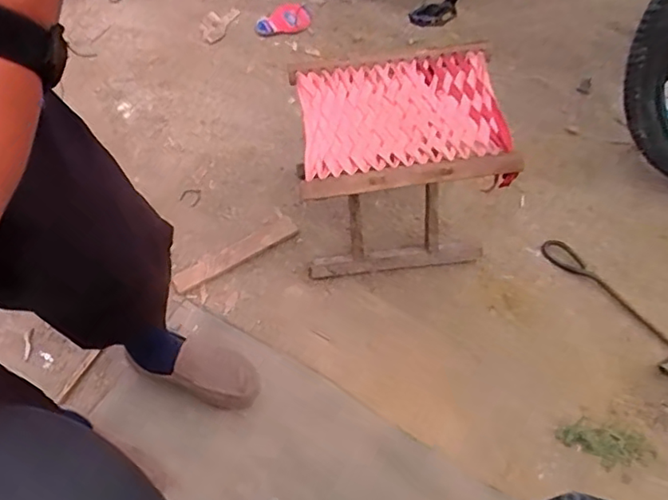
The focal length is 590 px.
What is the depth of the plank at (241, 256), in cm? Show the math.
Edges: (174, 289), (294, 223)
Real size ≈ 26.4 cm
Size in pixels = √((294 - 174)² + (289 - 223)²) = 137 px
Depth = focal length × real size / size in pixels = 590 × 26.4 / 137 = 113.7 cm
